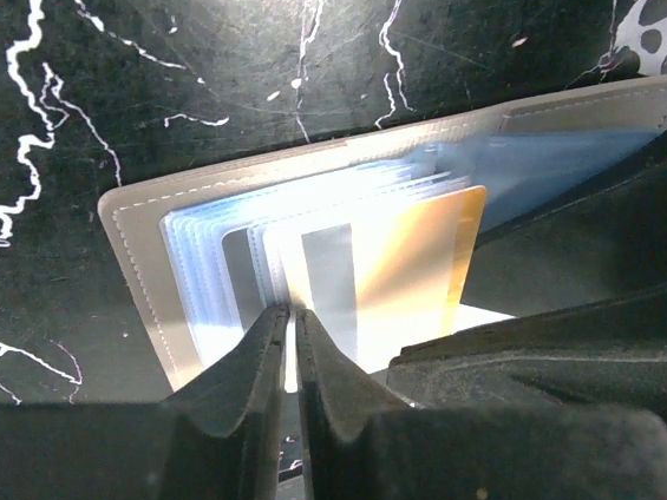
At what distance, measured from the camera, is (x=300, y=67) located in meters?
0.104

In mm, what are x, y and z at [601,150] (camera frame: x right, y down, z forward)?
(77, -29, 152)

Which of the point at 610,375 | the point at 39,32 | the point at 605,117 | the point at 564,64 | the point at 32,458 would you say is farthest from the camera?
the point at 605,117

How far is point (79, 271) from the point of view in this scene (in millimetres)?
121

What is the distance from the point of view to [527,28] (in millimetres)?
119

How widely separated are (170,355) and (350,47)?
10.6cm

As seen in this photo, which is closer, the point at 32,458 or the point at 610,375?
the point at 32,458

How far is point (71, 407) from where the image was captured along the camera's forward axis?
3.2 centimetres

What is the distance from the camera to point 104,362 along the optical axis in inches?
5.92

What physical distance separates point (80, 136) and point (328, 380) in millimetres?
66

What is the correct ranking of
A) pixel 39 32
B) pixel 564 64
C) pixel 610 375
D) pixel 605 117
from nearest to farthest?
pixel 39 32 < pixel 610 375 < pixel 564 64 < pixel 605 117

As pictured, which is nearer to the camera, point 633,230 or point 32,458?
point 32,458

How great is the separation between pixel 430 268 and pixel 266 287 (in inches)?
2.10

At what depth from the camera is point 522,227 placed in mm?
154

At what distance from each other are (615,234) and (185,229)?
0.112 m

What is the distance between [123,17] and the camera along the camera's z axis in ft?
0.276

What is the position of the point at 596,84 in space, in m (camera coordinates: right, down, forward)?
(0.070, -0.045, 0.142)

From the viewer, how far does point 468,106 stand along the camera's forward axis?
0.130m

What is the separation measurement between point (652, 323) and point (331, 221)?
7.3 centimetres

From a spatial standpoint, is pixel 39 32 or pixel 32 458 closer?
pixel 32 458

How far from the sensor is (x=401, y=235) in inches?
5.80

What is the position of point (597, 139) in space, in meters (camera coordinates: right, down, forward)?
(0.075, -0.031, 0.151)

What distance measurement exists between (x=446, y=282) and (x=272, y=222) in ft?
0.228
